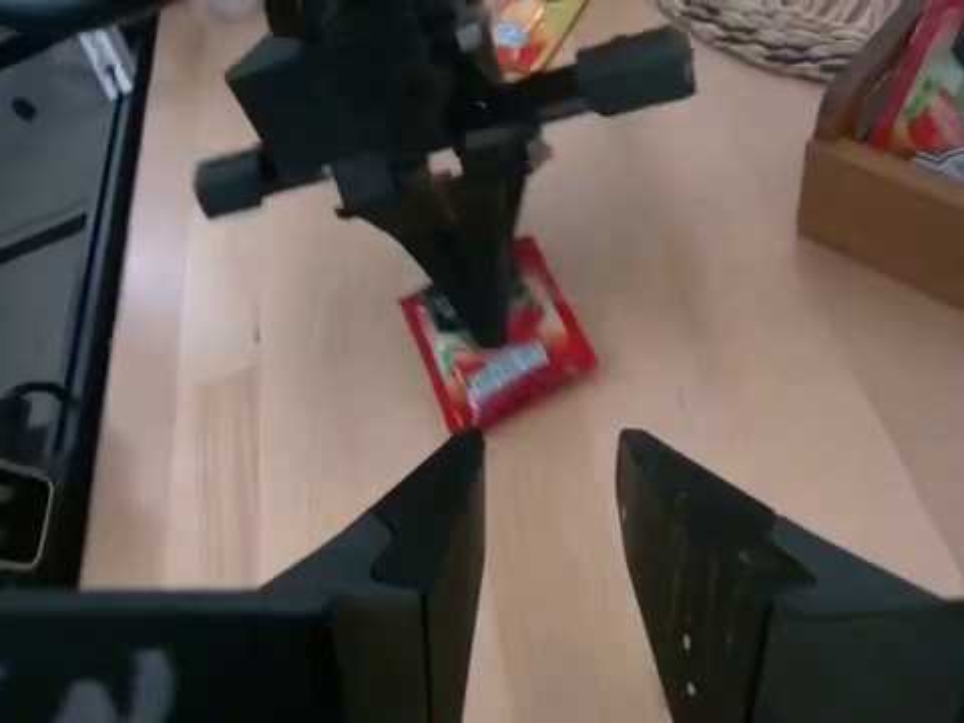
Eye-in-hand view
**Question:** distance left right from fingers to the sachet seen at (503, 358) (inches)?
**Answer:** Something like 0.3 inches left.

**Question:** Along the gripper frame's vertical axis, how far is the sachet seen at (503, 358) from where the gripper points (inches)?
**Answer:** It's 1.3 inches down.

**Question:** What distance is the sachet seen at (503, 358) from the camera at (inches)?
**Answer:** Around 10.1 inches.

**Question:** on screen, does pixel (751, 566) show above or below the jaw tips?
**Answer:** Pixel (751, 566) appears below the jaw tips in the picture.

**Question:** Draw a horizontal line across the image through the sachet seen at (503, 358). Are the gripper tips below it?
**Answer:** Yes.

